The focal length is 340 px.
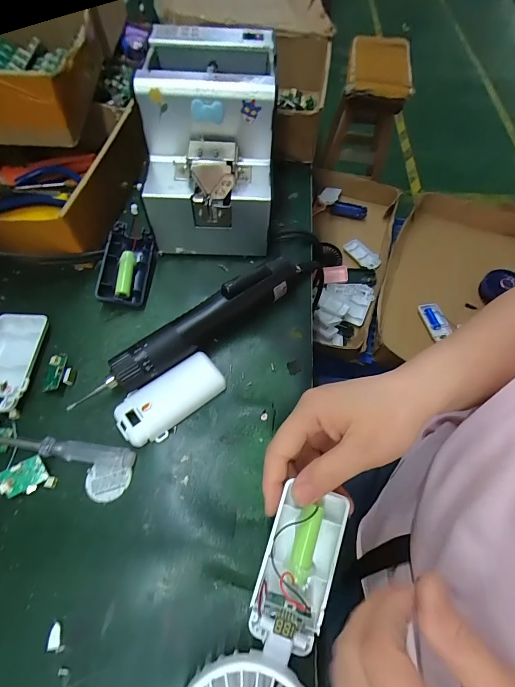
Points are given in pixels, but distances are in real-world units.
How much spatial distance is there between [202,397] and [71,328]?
0.512 ft

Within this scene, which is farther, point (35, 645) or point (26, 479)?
point (26, 479)

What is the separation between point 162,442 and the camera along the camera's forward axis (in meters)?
0.282

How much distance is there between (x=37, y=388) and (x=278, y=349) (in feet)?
0.725

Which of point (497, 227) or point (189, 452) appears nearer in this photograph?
point (189, 452)

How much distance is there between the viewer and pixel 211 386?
0.298 meters

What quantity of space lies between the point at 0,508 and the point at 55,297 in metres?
0.200

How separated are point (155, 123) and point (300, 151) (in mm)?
224

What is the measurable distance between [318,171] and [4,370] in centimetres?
84.9

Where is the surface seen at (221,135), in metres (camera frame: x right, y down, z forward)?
(-0.035, -0.198, 0.322)

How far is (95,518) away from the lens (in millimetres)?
252

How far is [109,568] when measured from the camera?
239 mm

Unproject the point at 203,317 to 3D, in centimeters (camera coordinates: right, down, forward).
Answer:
(-4.9, -2.4, 30.3)

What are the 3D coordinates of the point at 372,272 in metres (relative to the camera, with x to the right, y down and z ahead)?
(0.269, -0.165, 0.790)

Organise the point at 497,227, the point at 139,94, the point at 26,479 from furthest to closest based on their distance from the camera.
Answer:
1. the point at 497,227
2. the point at 139,94
3. the point at 26,479

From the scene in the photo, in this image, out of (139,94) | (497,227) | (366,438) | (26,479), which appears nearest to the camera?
(366,438)

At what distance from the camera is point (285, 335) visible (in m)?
0.336

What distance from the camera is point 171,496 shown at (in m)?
0.260

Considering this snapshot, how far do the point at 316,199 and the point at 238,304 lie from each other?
0.697 meters

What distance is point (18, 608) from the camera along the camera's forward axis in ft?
0.748

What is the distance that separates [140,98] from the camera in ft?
0.959

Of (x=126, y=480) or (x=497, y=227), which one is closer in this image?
(x=126, y=480)

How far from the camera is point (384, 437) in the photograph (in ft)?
0.716
